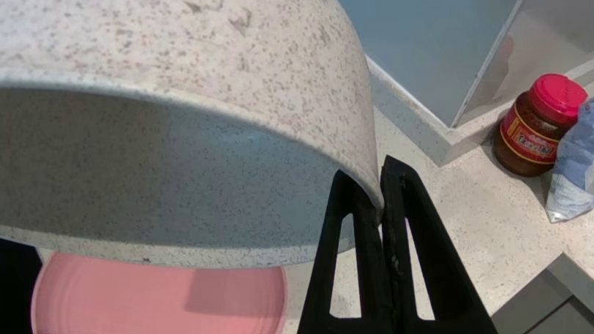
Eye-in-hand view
depth reading for the spot at (178, 328) (centimeters) ... 38.1
sensor-to-spot at (486, 248) distance (centimeters) ... 47.7
lens-to-spot at (512, 199) distance (centimeters) ... 51.5
line length the spot at (83, 275) to the spot at (486, 248) (centimeters) ... 38.2
Euclidean distance the spot at (512, 199) to the spot at (265, 300) (centimeters) ... 30.1
depth to the spot at (265, 300) (centimeters) ... 39.9
distance from the spot at (548, 102) to the spot at (178, 328) (centimeters) ... 41.4
